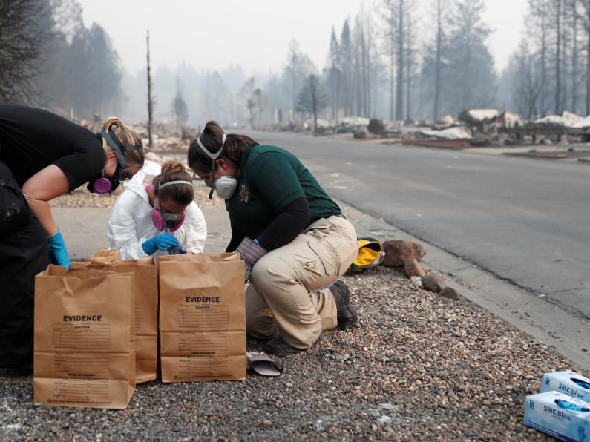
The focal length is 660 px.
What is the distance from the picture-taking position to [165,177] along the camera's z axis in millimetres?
4212

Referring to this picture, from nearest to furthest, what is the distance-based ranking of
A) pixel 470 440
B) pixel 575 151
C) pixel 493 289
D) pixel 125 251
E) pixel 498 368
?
pixel 470 440
pixel 498 368
pixel 125 251
pixel 493 289
pixel 575 151

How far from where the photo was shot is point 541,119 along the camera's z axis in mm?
40978

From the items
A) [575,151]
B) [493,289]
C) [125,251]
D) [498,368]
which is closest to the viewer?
[498,368]

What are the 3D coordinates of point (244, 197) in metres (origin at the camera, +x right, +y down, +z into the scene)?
(-0.30, -0.14, 3.93)

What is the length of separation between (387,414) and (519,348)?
53.3 inches

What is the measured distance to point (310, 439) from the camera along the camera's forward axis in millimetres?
2869

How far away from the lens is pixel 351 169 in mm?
18539

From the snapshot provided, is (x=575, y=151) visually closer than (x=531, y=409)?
No

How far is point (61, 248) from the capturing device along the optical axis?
12.0ft

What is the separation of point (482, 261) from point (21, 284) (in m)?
5.04

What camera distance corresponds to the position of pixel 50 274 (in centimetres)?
315

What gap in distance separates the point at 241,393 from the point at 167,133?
49057 millimetres

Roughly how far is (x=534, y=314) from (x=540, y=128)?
2991 centimetres

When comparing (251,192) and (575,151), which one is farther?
(575,151)

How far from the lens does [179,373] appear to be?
3375 millimetres

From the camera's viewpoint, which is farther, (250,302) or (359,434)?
(250,302)

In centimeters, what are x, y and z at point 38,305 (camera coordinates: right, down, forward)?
(-117, 39, 300)

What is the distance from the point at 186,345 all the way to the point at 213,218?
618 cm

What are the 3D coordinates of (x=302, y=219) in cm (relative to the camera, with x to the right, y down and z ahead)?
(4, -1, 382)

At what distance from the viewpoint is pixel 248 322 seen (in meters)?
4.11

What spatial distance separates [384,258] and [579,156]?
18556mm

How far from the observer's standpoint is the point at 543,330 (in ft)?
15.7
